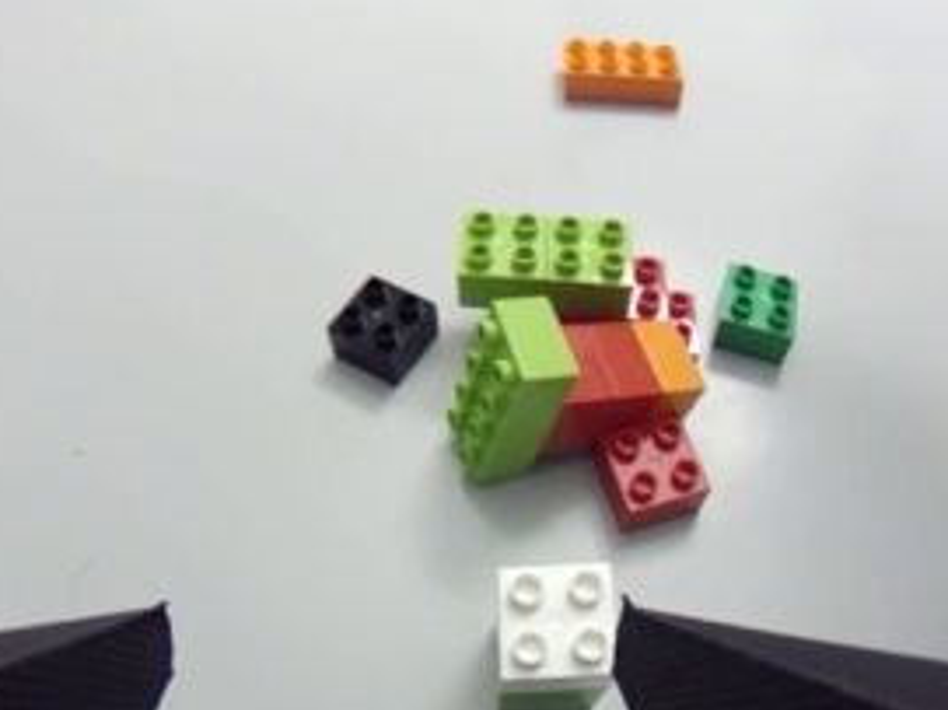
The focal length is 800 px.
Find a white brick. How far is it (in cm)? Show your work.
Position in the image: (554, 627)
Edges: (557, 564), (557, 694)
Size in pixels = 694 - 564 = 130 px
Physical size: about 3.5 cm
Distance = focal length * physical size / size in pixels = 800 * 3.5 / 130 = 21.5 cm
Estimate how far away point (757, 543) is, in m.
0.26
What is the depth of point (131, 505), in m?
0.30
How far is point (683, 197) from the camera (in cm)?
34.6
